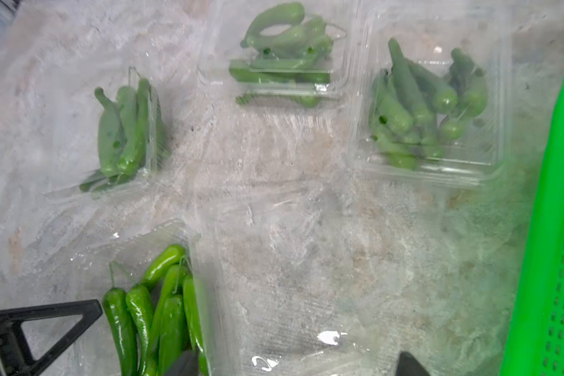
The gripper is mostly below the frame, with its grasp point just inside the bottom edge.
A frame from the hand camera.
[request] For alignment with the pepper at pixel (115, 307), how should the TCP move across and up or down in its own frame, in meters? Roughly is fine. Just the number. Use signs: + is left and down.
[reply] [+0.18, +0.13]
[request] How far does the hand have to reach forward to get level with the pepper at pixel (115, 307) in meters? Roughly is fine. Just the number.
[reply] 0.15
